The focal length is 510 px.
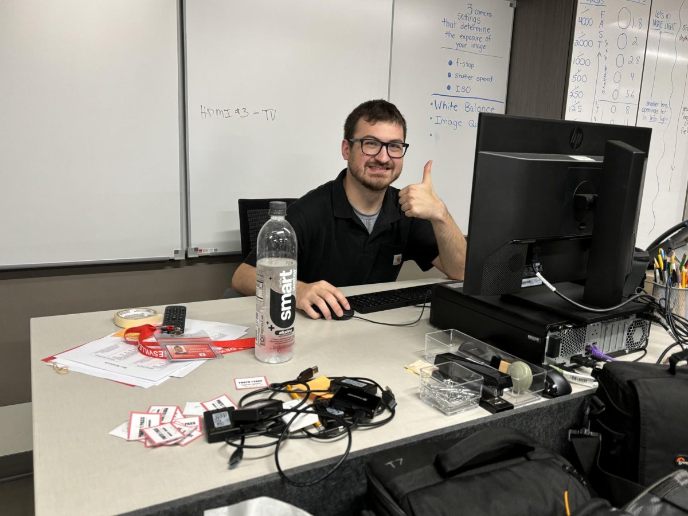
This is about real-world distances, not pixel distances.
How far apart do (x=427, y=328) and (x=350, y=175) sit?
73 centimetres

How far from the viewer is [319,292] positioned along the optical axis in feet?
4.24

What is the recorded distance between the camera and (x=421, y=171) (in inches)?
109

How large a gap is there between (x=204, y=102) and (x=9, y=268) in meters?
1.02

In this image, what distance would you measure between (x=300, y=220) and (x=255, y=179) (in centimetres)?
74

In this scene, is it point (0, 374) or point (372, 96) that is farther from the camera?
point (372, 96)

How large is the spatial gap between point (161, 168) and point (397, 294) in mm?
1233

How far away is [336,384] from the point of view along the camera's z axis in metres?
0.89

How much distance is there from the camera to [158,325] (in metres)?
1.19

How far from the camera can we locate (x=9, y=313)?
2.02 metres

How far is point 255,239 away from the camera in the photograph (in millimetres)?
2164

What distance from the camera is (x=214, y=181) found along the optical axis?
89.5 inches

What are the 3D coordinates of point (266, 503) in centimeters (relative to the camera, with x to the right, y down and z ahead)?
(-10, 30, 63)

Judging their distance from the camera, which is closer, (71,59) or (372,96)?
(71,59)

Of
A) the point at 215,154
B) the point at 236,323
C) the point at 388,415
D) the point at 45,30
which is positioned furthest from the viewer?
the point at 215,154

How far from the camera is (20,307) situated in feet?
6.66

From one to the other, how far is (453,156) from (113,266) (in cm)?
187

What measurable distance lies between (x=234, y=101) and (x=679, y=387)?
1.98 m

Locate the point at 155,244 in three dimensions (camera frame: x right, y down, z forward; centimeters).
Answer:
(-82, -6, 221)

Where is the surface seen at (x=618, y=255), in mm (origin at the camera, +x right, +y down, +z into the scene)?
(581, -5, 1074)

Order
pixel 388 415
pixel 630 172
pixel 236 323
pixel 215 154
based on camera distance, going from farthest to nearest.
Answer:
pixel 215 154
pixel 236 323
pixel 630 172
pixel 388 415

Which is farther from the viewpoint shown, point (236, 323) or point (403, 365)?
point (236, 323)

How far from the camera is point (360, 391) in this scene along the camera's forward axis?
2.81 ft
